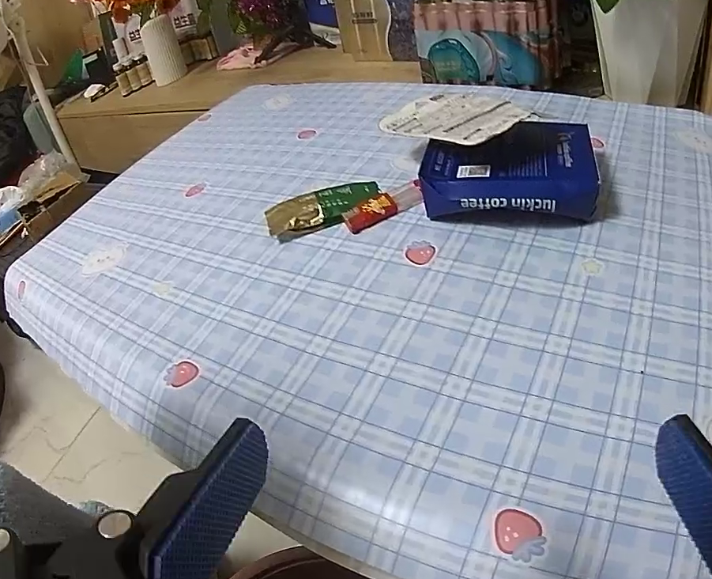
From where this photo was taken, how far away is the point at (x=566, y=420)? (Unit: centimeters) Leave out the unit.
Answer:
25
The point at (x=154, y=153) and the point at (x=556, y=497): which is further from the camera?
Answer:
point at (x=154, y=153)
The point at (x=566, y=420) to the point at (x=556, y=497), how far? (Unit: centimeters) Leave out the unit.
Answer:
5
